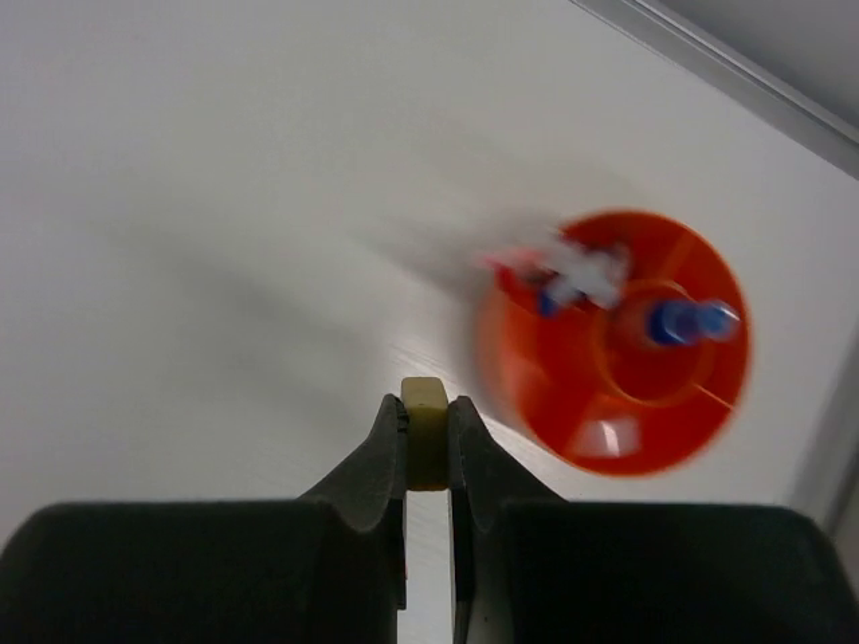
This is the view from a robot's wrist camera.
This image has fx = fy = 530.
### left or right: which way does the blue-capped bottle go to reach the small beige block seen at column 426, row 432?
Left

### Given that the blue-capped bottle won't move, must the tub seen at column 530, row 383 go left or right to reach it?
Right

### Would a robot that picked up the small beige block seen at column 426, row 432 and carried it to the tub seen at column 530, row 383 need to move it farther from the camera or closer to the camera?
Farther

